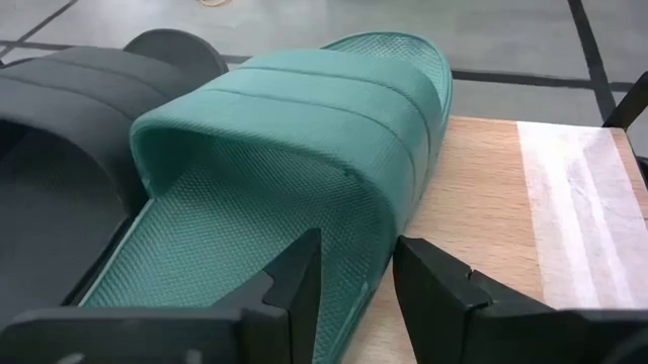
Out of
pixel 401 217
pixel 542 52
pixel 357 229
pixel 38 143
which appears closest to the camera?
pixel 401 217

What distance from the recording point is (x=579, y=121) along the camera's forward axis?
144.2cm

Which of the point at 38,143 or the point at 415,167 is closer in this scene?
the point at 415,167

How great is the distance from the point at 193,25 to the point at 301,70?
251.6 centimetres

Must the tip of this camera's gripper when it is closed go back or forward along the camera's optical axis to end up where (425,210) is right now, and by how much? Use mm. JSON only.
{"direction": "forward", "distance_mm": 37}

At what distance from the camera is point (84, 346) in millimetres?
36

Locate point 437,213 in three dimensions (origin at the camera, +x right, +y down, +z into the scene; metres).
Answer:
(0.050, 0.013, 0.145)

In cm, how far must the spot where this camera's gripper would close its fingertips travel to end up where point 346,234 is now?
1.1

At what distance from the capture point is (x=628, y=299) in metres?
0.115

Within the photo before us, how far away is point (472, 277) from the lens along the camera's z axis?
71mm

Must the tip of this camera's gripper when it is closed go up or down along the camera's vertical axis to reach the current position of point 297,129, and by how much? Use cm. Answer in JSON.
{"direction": "up", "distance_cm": 3.4}

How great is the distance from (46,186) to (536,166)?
0.220 meters

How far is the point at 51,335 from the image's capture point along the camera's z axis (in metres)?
0.036

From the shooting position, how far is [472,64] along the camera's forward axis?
1748 millimetres

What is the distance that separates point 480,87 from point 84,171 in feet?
5.904

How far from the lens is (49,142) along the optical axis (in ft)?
0.480

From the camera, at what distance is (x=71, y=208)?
0.130 metres

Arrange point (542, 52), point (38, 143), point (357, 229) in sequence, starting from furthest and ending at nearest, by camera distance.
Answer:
point (542, 52) > point (38, 143) > point (357, 229)

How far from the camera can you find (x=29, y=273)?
4.51 inches

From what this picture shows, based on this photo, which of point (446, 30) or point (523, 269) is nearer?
point (523, 269)

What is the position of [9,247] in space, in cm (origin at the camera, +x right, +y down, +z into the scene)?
(-11.8, 2.4, 12.2)

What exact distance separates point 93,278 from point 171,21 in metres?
2.674

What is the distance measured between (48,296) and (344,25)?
7.320ft

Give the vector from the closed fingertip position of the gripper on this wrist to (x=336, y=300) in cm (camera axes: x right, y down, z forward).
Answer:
(-0.7, 2.0, -0.2)

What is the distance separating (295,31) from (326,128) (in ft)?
7.242

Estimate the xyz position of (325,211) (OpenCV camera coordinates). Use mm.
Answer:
(0, 11, 127)
